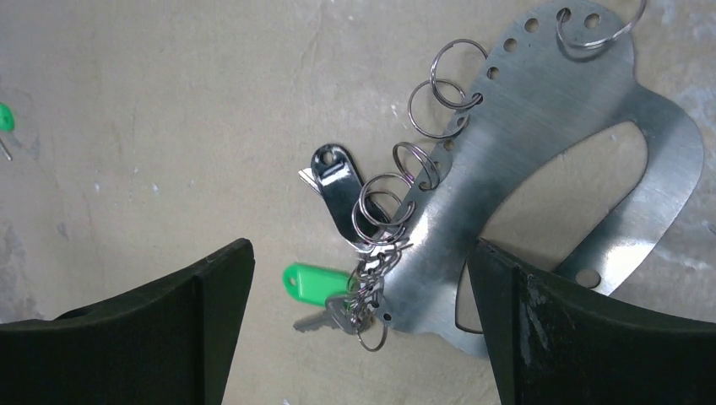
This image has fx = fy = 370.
The green tag near <314, 283> — depth? Roughly is fine. Spell it out. -> Nineteen centimetres.
Is the green tag near <314, 283> left or right of the robot hand? -> Left.
